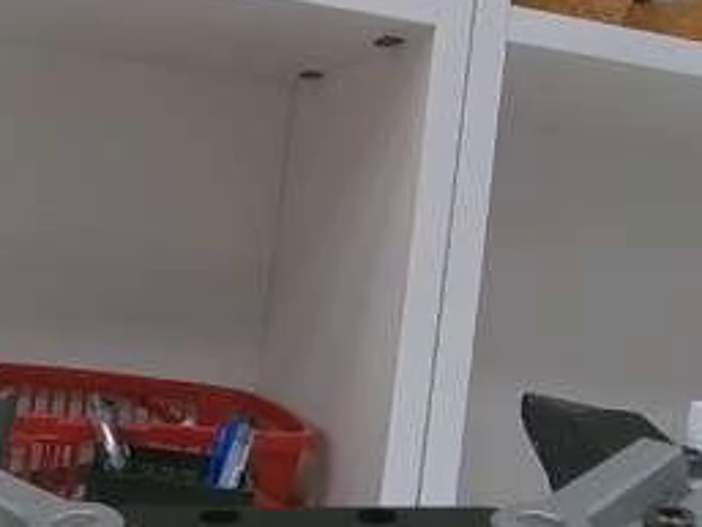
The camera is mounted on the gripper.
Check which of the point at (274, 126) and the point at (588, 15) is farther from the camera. the point at (274, 126)
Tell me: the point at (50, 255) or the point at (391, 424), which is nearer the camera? the point at (391, 424)
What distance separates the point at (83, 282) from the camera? 696 millimetres
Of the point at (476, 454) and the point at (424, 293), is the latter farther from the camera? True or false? false
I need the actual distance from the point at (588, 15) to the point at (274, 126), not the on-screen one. 249 millimetres
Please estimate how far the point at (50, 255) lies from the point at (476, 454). 339 millimetres
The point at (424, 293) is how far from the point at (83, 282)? 274 millimetres
